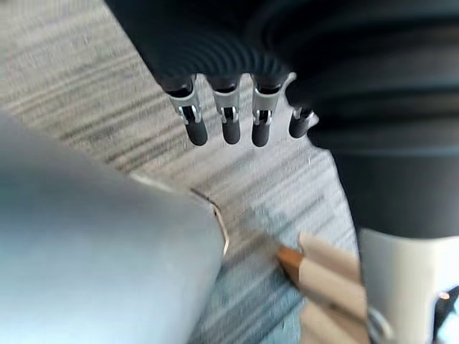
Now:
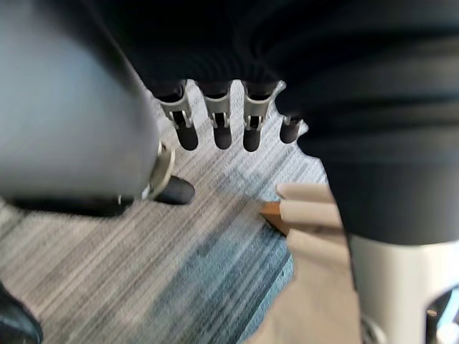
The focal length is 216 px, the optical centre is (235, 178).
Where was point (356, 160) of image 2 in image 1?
on the gripper
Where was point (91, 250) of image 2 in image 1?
hidden
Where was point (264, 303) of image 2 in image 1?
out of view
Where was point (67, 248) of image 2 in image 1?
hidden
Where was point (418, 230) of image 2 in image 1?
on the gripper
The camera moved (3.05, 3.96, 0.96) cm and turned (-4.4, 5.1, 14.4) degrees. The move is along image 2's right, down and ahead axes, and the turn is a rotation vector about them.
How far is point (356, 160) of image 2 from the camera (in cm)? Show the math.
In image 1: it moves with the camera, so can't triangulate
Depth ≈ 5.9 cm
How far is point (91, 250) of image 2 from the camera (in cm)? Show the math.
In image 1: hidden, so can't triangulate
Depth ≈ 46.0 cm
